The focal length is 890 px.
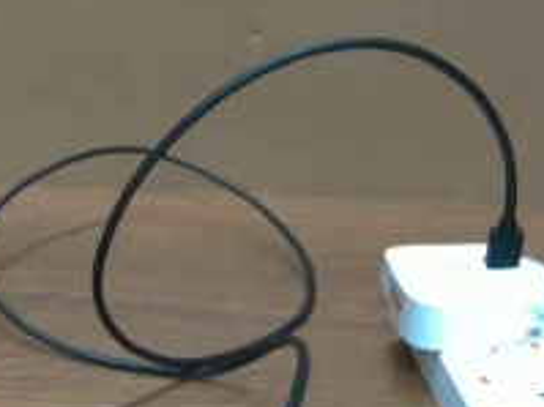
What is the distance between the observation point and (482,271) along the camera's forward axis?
431 mm

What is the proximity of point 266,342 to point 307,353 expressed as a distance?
21 mm

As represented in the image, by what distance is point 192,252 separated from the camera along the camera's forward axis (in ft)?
1.804

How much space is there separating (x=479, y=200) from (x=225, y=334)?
25.2cm

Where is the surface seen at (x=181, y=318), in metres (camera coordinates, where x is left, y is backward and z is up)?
(0.050, -0.480, -0.062)

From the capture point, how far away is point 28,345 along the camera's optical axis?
44.4cm

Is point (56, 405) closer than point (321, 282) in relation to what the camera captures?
Yes

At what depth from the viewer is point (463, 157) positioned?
2.092 feet

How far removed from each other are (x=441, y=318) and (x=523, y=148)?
0.821ft

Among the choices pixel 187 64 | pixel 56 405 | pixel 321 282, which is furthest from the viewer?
pixel 187 64

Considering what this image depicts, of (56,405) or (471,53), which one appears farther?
(471,53)

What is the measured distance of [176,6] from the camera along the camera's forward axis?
0.585 metres

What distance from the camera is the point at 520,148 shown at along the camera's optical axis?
63.6 cm

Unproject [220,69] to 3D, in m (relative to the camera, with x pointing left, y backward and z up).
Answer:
(0.037, -0.604, 0.090)

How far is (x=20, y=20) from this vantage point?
582mm

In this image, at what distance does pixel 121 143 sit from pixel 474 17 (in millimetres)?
243

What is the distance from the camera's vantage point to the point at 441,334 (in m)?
0.422

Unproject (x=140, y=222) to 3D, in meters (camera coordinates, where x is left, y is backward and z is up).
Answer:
(0.087, -0.581, -0.013)

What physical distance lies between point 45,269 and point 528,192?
33.5 centimetres

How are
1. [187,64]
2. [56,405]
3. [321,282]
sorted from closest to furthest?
[56,405], [321,282], [187,64]

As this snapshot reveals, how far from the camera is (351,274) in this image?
0.540 meters

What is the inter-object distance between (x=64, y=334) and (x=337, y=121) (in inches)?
10.12
